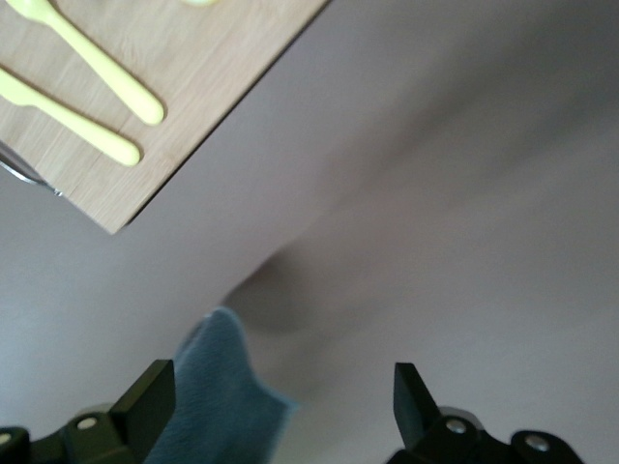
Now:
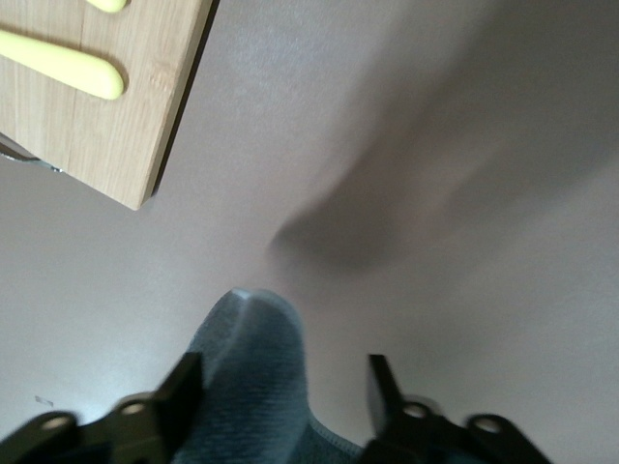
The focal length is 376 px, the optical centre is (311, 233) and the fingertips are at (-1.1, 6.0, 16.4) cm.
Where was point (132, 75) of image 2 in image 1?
[146, 155]
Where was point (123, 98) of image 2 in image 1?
[135, 166]
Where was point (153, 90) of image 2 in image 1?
[158, 167]
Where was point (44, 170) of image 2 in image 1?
[46, 192]
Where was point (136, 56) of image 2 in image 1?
[154, 146]
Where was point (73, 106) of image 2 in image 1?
[94, 160]
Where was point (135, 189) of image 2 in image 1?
[118, 221]
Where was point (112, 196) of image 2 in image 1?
[98, 221]
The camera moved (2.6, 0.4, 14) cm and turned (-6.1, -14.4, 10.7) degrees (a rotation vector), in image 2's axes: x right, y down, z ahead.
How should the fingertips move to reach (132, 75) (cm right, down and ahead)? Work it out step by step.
Match in image 1: (146, 155)
Lens distortion: small
Without the rotation = (146, 155) rotated by (6.1, 14.4, -10.7) degrees = (232, 142)
Disparity in x = 232 - 132 = 100 px
Pixels from centre = 232 - 311 = -79 px
Depth = (focal length * move right - pixels from centre * move ahead) / disparity = (376 * 2.6 - (-79) * 14) / 100 = (977.6 - (-1106)) / 100 = 2083.6 / 100 = 20.8 cm
Right of the camera ≈ -10.1 cm
Down from the camera ≈ -8.9 cm
From the fingertips = (right, down, depth) - fingertips = (-10.1, -8.9, 20.8) - (-1.1, 6.0, 16.4) = (-9.0, -14.9, 4.4) cm
Between the fingers? no
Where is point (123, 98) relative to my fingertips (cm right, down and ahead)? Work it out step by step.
Match in image 1: (135, 166)
Lens distortion: small
Without the rotation = (135, 166) rotated by (6.1, 14.4, -10.7) degrees = (225, 155)
Disparity in x = 225 - 123 = 102 px
Pixels from centre = 225 - 311 = -86 px
Depth = (focal length * move right - pixels from centre * move ahead) / disparity = (376 * 2.6 - (-86) * 14) / 102 = (977.6 - (-1204)) / 102 = 2181.6 / 102 = 21.4 cm
Right of the camera ≈ -10.9 cm
Down from the camera ≈ -7.8 cm
From the fingertips = (right, down, depth) - fingertips = (-10.9, -7.8, 21.4) - (-1.1, 6.0, 16.4) = (-9.8, -13.8, 5.0) cm
Between the fingers? no
